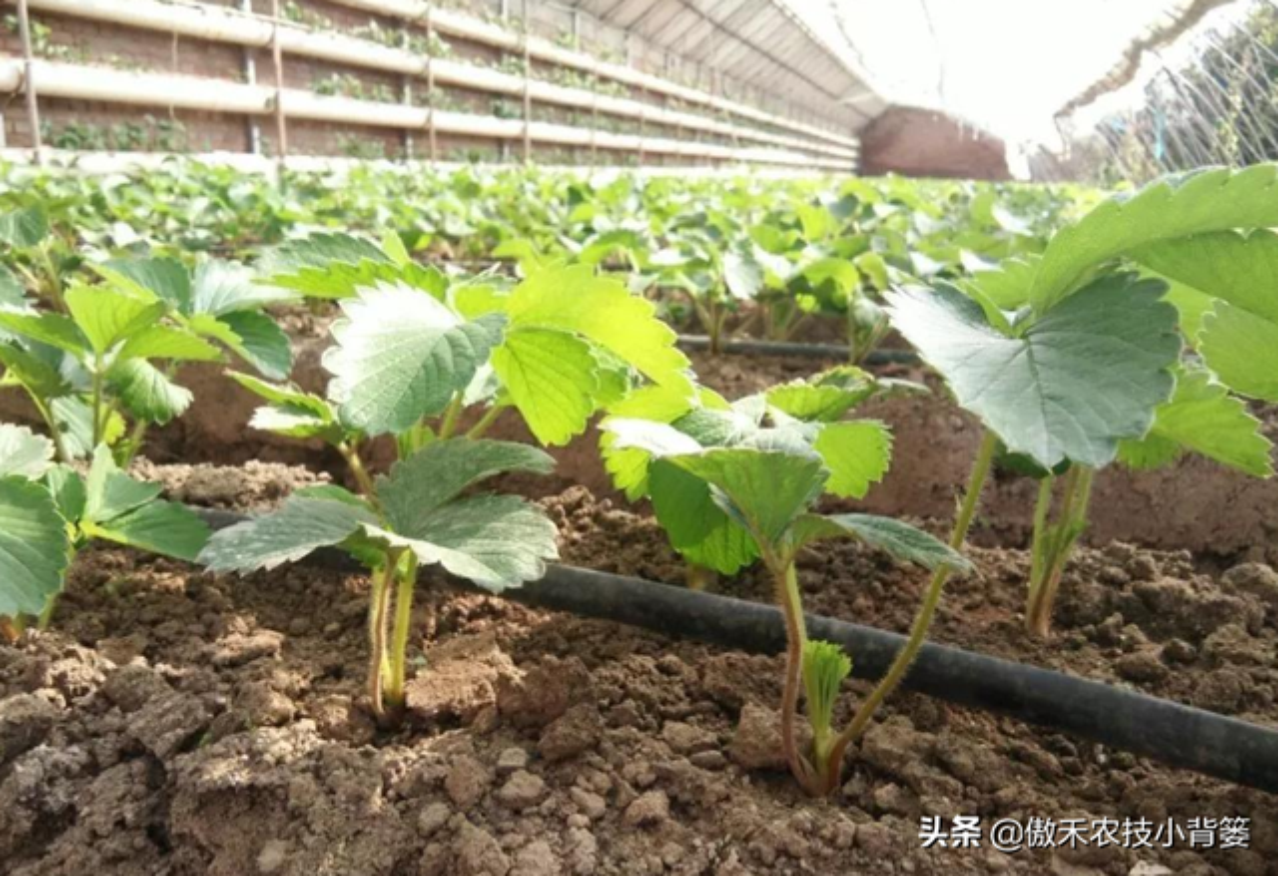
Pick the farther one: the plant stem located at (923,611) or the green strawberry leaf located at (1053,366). The plant stem.
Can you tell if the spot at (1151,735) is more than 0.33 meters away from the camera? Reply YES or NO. YES.
